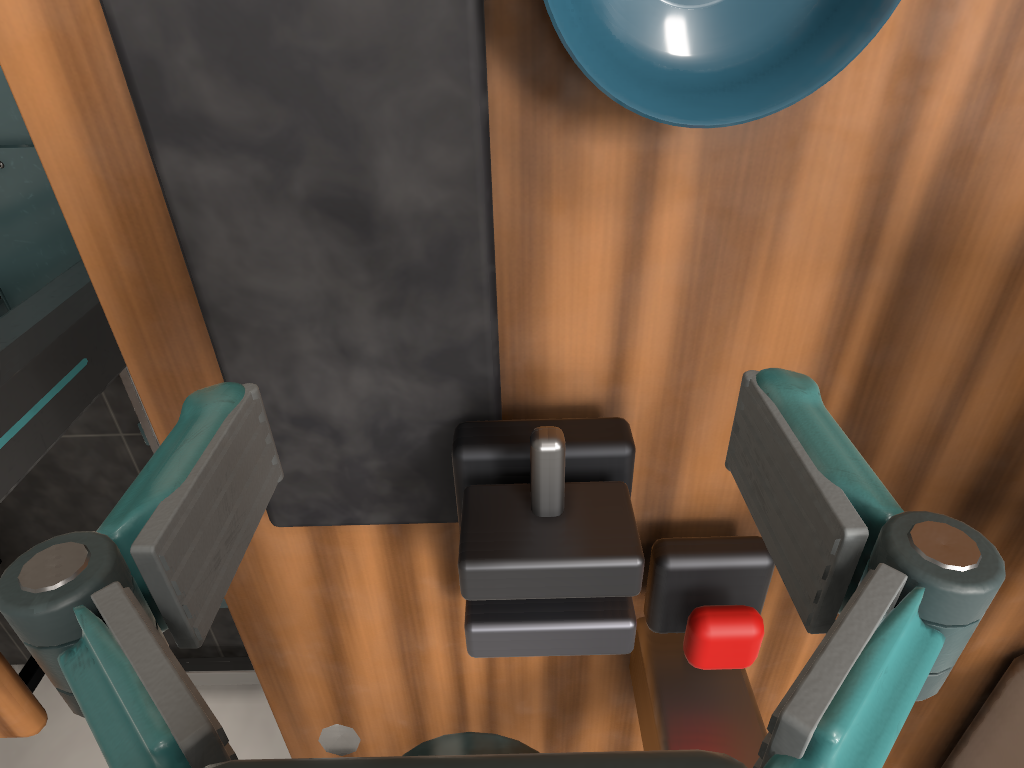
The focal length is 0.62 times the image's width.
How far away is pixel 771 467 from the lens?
11.6cm

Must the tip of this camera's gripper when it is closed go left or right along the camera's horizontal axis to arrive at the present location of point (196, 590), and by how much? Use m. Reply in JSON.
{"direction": "left", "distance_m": 0.048}

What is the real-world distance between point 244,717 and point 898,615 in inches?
76.75

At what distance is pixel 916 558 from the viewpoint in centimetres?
8.7

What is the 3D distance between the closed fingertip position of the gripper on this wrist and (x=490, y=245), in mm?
227

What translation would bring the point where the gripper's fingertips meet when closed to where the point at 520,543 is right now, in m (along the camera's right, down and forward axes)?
(0.006, 0.074, 0.196)

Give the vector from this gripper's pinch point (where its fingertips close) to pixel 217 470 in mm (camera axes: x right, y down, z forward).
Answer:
(-48, 7, -25)

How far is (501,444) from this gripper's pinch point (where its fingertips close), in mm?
246

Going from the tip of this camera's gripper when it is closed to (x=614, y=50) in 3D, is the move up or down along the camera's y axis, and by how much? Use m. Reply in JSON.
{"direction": "up", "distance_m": 0.157}

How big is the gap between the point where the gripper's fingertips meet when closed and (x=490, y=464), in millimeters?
248

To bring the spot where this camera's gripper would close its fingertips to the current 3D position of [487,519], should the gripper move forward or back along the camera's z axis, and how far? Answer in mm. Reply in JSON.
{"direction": "forward", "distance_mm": 211}

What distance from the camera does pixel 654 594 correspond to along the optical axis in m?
0.46

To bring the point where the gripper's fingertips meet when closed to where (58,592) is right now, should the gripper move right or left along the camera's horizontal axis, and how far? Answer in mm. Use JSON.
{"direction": "left", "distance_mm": 58}

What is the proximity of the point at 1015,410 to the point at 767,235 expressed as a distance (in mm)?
228

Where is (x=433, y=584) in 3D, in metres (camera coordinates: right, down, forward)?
(-0.063, 0.162, 0.522)

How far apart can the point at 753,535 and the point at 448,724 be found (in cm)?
36.0

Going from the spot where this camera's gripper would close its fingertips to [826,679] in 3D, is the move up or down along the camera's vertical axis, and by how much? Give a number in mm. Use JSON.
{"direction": "down", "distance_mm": 26}

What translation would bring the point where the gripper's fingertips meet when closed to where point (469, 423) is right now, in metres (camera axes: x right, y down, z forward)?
(-0.024, 0.016, 0.261)

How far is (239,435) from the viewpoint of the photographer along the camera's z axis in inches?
4.71

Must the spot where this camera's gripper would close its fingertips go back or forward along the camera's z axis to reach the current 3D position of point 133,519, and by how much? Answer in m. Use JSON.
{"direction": "back", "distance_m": 0.038}
